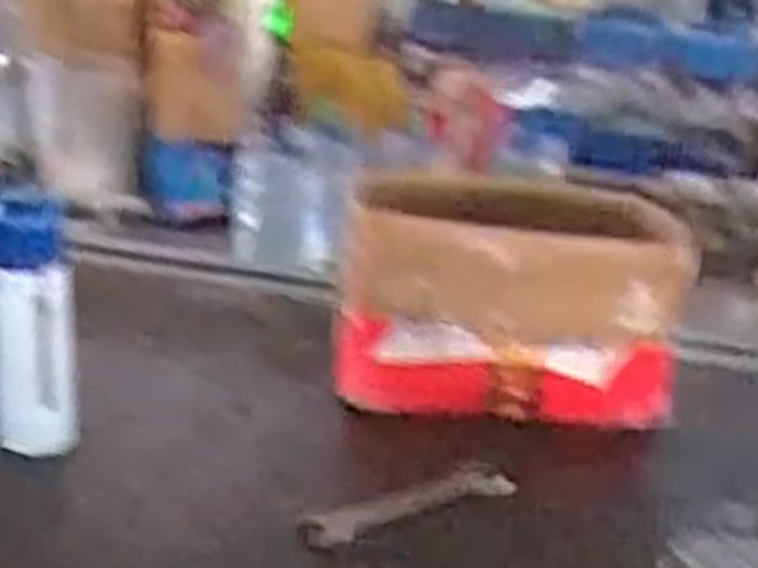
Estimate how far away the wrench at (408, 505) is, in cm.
113.6
